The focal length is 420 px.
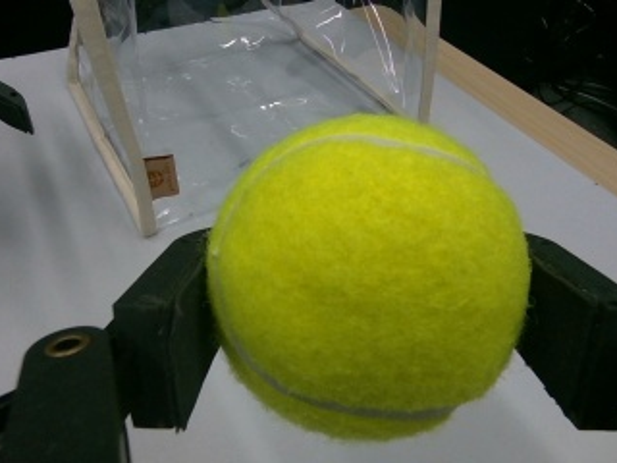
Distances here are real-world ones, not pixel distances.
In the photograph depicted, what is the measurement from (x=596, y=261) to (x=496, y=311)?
0.961ft

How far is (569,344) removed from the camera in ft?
0.232

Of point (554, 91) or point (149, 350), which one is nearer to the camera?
point (149, 350)

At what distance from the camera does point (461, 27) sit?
5.108 ft

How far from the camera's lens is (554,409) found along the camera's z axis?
0.726 ft

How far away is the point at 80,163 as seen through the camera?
326mm

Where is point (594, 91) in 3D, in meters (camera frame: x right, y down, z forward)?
(1.151, -0.562, 1.626)

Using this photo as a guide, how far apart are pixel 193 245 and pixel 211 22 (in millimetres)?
471

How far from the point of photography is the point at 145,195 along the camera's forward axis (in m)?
0.260

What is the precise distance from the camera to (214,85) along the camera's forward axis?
1.325 ft

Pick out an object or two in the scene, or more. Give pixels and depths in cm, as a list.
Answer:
- ball (371, 276): 5.0 cm

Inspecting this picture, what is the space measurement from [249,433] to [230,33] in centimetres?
41.6

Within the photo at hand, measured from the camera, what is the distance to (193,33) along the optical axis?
1.522 feet

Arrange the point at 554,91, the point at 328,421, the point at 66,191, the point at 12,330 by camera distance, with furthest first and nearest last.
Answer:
the point at 554,91, the point at 66,191, the point at 12,330, the point at 328,421

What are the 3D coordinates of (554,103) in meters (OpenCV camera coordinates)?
(0.945, -0.493, 1.563)

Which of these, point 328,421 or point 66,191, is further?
point 66,191

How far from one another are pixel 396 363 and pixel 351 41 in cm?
48.6

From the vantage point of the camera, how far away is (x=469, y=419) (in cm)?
21.6
